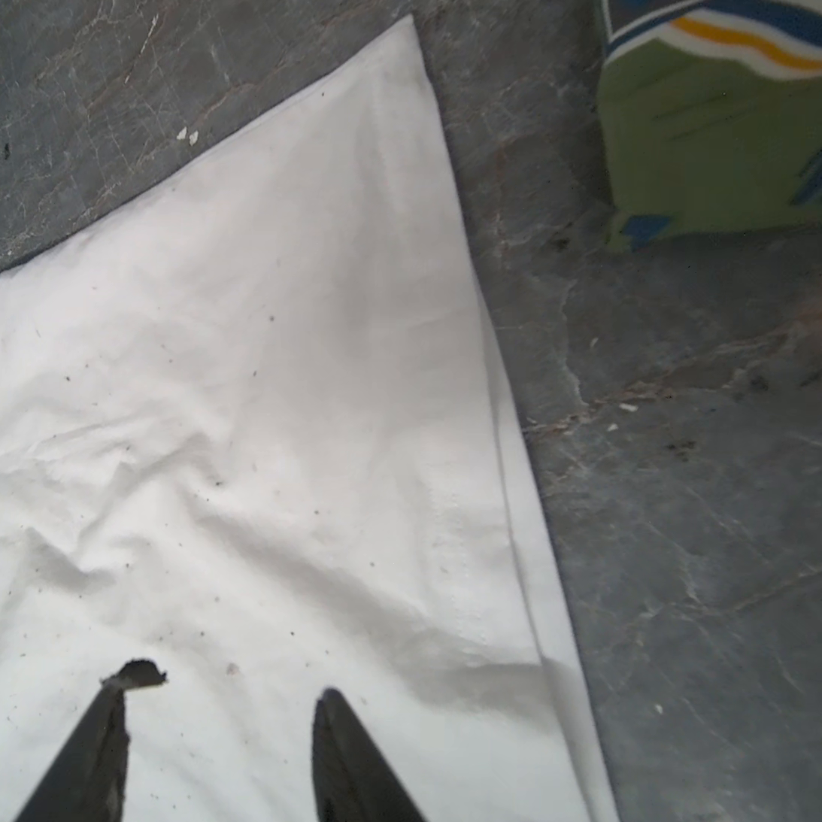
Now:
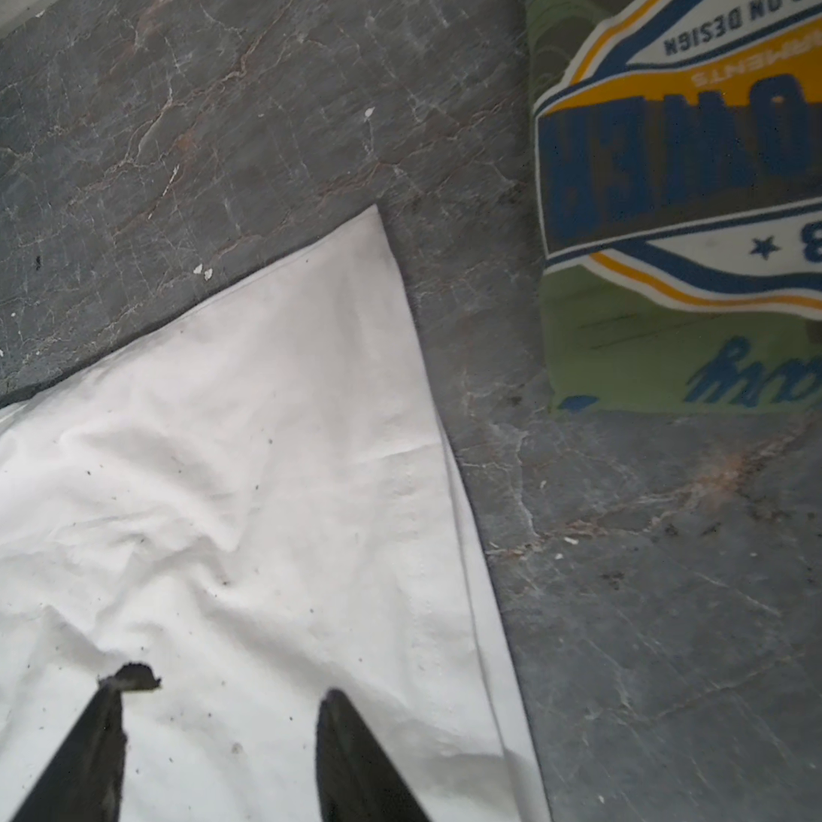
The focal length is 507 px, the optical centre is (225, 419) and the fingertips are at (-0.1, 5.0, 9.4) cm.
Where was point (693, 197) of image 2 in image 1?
out of view
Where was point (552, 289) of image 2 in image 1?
[616, 81]
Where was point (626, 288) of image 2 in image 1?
[718, 59]
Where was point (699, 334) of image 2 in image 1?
out of view
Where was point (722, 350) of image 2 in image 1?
out of view
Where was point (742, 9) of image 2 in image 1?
out of view
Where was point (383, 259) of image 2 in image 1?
[415, 82]
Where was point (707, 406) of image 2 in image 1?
out of view
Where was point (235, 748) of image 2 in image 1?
[231, 669]
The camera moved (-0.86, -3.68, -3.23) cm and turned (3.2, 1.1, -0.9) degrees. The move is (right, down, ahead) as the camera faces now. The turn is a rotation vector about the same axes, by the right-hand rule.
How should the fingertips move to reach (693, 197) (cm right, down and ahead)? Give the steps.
Match in image 1: out of view, so can't triangulate
Estimated depth ≈ 16.6 cm
Right of the camera ≈ 15.4 cm
Down from the camera ≈ -6.8 cm
Offset = (right, down, depth) − fingertips = (15.4, -6.8, 16.6) − (-0.1, 5.0, 9.4) = (15.5, -11.8, 7.2) cm
Is that point where the fingertips would close? no
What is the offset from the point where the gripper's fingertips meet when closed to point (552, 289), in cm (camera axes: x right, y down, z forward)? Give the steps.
Match in image 1: (616, 81)
Lens distortion: small
Without the rotation = (616, 81) rotated by (-3.2, -1.1, 0.9) degrees = (593, 131)
Parallax in y = 131 − 289 = -158 px
Pixels from centre = 131 − 419 = -288 px
Depth = (focal length × move down − pixels from centre × move ahead) / parallax = (507 × (-3.68) − (-288) × (-3.23)) / (-158) = (-1865.76 − 930.24) / (-158) = -2796 / (-158) = 17.7 cm
Right of the camera ≈ 11.5 cm
Down from the camera ≈ -4.3 cm
Offset = (right, down, depth) − fingertips = (11.5, -4.3, 17.7) − (-0.1, 5.0, 9.4) = (11.6, -9.3, 8.3) cm
Is that point where the fingertips would close? no
